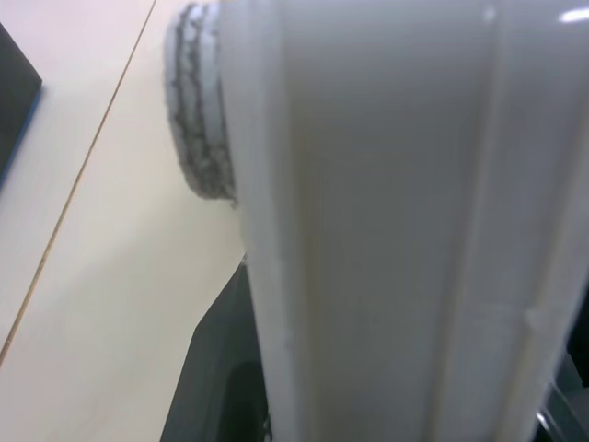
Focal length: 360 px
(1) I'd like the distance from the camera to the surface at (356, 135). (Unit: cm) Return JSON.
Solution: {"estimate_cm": 4.5}
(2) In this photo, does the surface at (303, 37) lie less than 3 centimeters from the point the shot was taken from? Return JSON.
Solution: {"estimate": false}
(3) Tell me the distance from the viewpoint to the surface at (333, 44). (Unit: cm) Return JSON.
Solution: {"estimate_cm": 4.3}
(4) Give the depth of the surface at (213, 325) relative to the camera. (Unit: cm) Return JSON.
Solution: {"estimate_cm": 6.3}
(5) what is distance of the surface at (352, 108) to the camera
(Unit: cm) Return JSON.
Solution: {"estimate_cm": 4.4}
